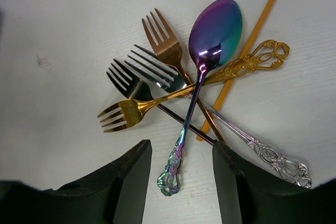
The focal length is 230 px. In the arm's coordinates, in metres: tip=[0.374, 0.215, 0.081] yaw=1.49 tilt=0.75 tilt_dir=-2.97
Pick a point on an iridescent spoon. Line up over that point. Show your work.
Iridescent spoon: pixel (215, 29)
Going straight down, the gripper lands at: (199, 125)
Gap right in the picture ≈ 0.016 m
Gap up in the picture ≈ 0.086 m
Picture right, in the arm's axes = (cos(yaw), sin(yaw)) = (cos(1.49), sin(1.49)) = (0.081, 0.997)
Picture up, in the arm's axes = (-sin(yaw), cos(yaw)) = (-0.997, 0.081)
Move = gap right · picture right + gap up · picture up = 0.016 · (0.081, 0.997) + 0.086 · (-0.997, 0.081) = (-0.084, 0.023) m
Target = tip + move = (0.374, 0.215) + (-0.084, 0.023) = (0.290, 0.238) m
Length of the move = √((-0.084)² + 0.023²) = 0.087 m
Lined up already (within 0.02 m)? 0.087 ≥ 0.02, so no
